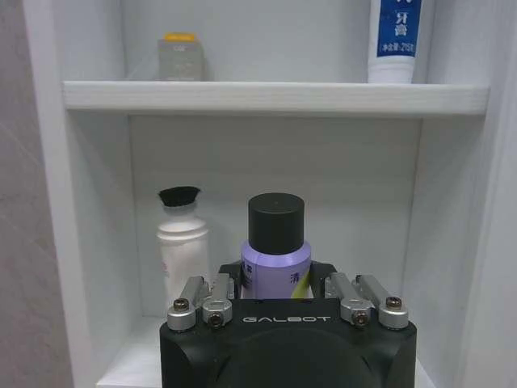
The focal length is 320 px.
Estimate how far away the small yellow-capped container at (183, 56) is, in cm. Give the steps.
Physical span ≈ 3.6 cm
Endpoints: (158, 56), (204, 56)
Span in pixels = 204 − 158 = 46 px
Depth = focal length × physical span ÷ span in pixels = 320 × 3.6 ÷ 46 = 25.0 cm
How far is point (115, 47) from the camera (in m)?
0.257
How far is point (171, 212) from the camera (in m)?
0.238
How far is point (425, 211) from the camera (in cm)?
26.5
